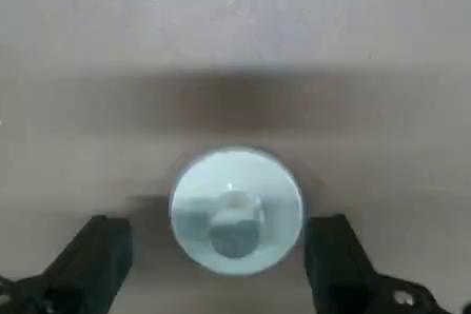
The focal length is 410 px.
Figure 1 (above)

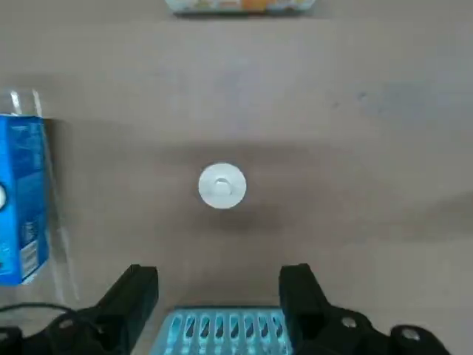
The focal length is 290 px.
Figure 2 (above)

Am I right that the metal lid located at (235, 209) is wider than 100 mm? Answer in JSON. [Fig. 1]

{"value": false}

